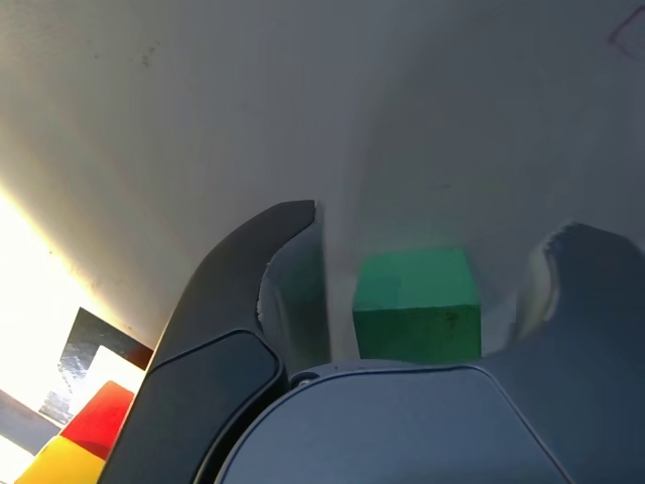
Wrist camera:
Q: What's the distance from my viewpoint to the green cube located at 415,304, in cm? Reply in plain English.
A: From the viewpoint of this photo, the green cube located at 415,304 is 12.4 centimetres away.
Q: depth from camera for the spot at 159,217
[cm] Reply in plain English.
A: The depth of the spot at 159,217 is 17.1 centimetres.
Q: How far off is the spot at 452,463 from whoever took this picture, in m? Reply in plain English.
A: The spot at 452,463 sits 0.049 metres from the camera.
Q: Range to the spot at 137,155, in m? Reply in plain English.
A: The estimated depth of the spot at 137,155 from the camera is 0.161 metres.
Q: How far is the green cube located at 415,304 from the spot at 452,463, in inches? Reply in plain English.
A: The actual distance between the green cube located at 415,304 and the spot at 452,463 is close to 3.0 inches.
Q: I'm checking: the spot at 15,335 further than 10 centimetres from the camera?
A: yep
